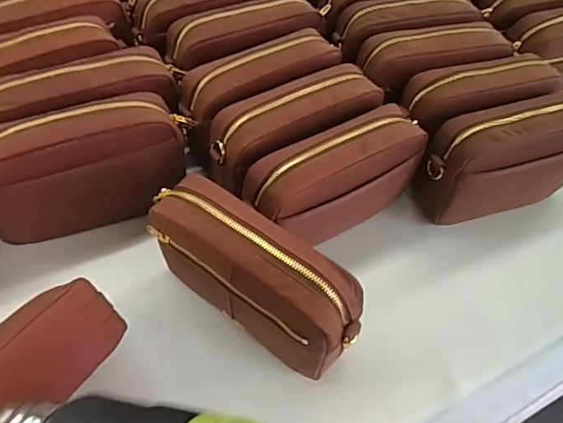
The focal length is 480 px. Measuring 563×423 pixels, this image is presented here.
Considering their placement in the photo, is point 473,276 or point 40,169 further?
point 473,276

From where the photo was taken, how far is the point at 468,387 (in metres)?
0.438

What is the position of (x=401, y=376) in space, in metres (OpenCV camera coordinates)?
(0.113, 0.155, 0.452)

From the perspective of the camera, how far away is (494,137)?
1.491 feet

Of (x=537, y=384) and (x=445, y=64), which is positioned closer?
(x=537, y=384)

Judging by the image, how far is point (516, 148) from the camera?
45.5 centimetres

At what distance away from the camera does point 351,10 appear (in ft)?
1.908

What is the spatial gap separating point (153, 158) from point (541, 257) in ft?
1.380

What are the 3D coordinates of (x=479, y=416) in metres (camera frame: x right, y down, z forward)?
(0.174, 0.180, 0.423)

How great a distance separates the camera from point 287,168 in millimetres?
419

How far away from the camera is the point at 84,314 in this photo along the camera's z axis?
0.349 m

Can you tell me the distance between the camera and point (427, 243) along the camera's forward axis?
0.531 meters

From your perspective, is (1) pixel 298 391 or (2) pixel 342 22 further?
(2) pixel 342 22

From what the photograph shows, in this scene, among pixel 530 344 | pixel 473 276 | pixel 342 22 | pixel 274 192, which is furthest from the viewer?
pixel 342 22

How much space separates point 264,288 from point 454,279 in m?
0.248

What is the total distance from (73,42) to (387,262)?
16.11 inches

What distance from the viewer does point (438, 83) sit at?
49.9 centimetres

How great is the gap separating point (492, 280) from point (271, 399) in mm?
264

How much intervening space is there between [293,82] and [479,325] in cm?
30.8

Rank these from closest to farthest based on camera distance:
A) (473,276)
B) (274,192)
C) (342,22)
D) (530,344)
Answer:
(274,192) < (530,344) < (473,276) < (342,22)

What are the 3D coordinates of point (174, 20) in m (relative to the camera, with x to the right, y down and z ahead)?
(-0.121, -0.216, 0.543)

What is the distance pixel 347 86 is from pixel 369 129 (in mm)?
70

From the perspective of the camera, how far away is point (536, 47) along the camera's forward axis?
1.853ft
